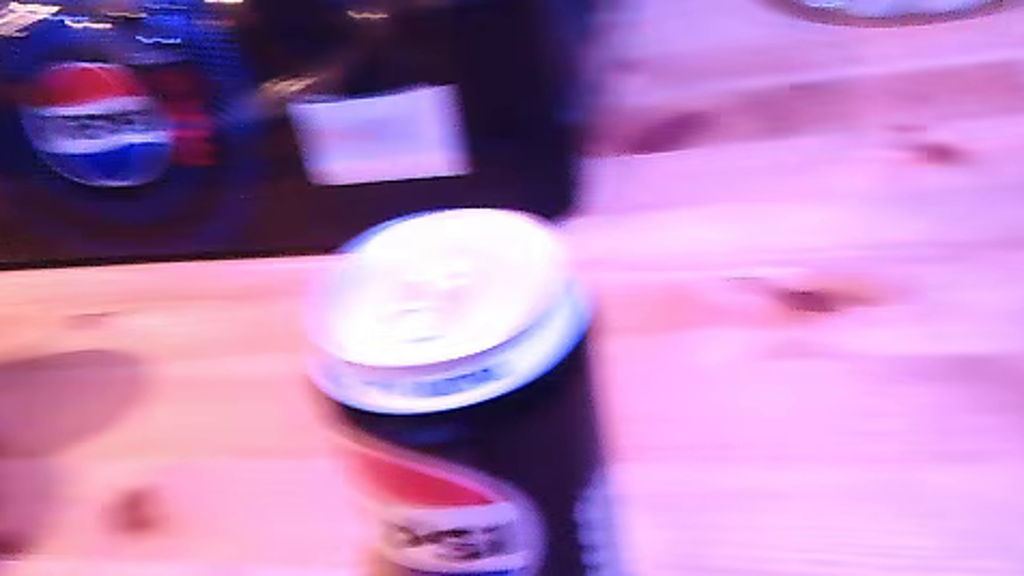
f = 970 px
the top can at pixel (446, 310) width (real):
2 inches.
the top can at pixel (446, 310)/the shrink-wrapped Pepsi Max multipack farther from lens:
The shrink-wrapped Pepsi Max multipack.
